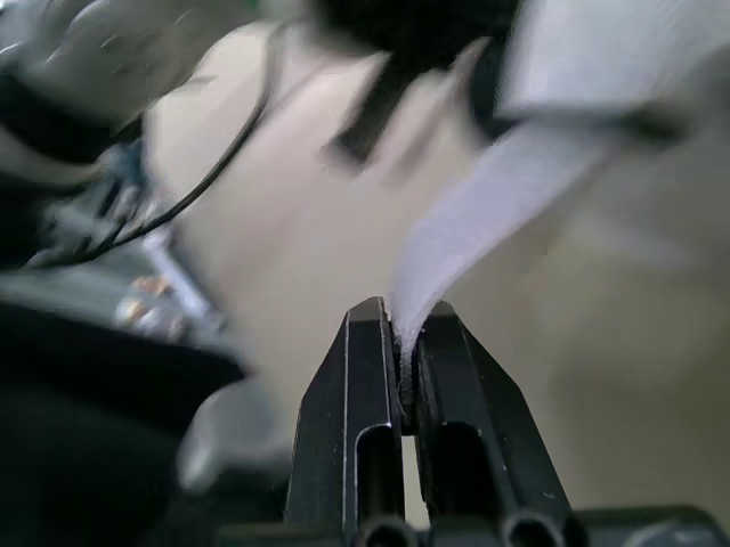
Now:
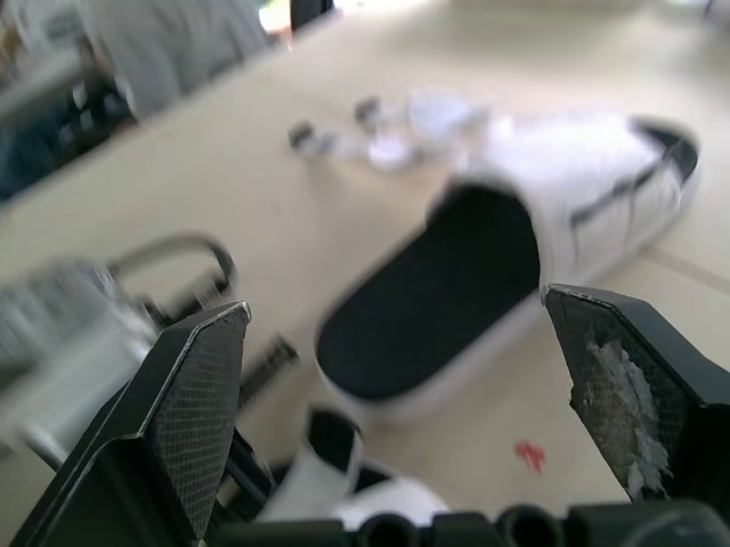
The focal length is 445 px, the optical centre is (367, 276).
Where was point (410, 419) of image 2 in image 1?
out of view
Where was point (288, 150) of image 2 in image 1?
out of view
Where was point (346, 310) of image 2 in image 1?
out of view
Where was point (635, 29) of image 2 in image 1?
out of view
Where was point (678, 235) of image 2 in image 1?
out of view
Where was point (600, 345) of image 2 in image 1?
on the gripper
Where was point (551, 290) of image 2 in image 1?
on the gripper
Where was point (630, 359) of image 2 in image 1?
on the gripper
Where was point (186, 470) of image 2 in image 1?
on the gripper
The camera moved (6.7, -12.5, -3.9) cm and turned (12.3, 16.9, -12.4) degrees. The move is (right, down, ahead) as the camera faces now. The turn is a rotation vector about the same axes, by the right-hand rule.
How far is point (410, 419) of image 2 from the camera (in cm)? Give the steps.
In image 1: out of view, so can't triangulate
Depth ≈ 20.2 cm
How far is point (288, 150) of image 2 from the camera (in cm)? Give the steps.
In image 1: out of view, so can't triangulate
Depth ≈ 41.4 cm
